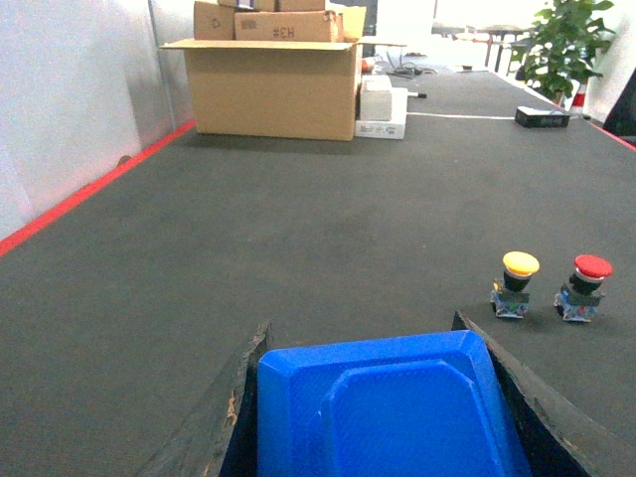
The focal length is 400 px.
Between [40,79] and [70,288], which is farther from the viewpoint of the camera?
[40,79]

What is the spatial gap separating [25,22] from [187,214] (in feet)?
1.42

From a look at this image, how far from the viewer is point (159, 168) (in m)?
0.94

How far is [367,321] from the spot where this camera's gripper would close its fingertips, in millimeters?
403

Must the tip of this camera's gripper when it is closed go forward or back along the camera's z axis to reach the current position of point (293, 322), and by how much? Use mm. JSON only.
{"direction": "forward", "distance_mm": 395}

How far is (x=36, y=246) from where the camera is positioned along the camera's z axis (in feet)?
2.12

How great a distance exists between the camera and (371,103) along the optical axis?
1118 millimetres

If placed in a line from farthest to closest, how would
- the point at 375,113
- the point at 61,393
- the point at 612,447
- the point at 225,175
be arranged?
the point at 375,113 → the point at 225,175 → the point at 61,393 → the point at 612,447

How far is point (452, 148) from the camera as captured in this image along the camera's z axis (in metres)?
1.08

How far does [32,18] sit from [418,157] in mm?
836

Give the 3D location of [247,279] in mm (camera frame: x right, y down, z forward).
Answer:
(-112, 44, 571)

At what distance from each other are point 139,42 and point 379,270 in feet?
2.96

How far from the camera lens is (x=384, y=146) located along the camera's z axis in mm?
1094

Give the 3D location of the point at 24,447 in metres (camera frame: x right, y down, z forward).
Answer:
(-0.267, 0.176, 0.355)

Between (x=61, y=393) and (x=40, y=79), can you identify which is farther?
(x=40, y=79)

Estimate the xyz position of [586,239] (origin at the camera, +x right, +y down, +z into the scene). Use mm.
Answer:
(438, -15, 675)

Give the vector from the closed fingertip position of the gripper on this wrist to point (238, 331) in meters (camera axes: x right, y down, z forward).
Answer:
(-0.115, 0.077, 0.381)

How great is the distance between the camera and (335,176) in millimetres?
907

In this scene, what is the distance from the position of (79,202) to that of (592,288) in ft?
2.85

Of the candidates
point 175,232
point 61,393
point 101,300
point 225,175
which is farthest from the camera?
point 225,175

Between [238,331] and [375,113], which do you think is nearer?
[238,331]

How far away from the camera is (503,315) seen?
497 millimetres

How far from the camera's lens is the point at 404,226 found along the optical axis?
71.3 cm

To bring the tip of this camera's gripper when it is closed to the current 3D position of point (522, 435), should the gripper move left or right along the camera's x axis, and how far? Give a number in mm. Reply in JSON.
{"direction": "right", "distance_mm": 25}

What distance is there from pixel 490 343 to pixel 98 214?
0.81 meters

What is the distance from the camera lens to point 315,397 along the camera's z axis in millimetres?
69
